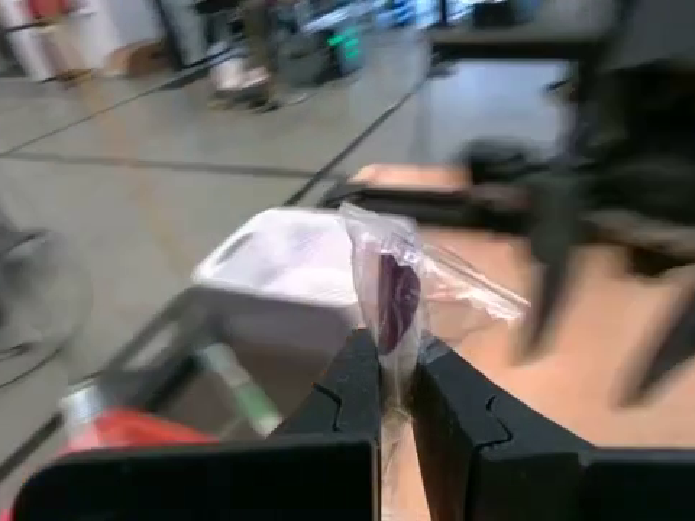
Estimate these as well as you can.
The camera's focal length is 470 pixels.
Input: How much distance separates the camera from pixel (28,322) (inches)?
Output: 83.5 inches.
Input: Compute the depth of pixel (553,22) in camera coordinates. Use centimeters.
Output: 89.9 centimeters.
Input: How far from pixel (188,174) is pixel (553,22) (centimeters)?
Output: 285.3 centimeters.
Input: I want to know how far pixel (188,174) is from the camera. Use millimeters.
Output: 3312 millimeters.
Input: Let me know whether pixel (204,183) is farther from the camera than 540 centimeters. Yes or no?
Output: No.
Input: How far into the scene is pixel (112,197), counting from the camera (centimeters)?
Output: 320.5 centimeters.
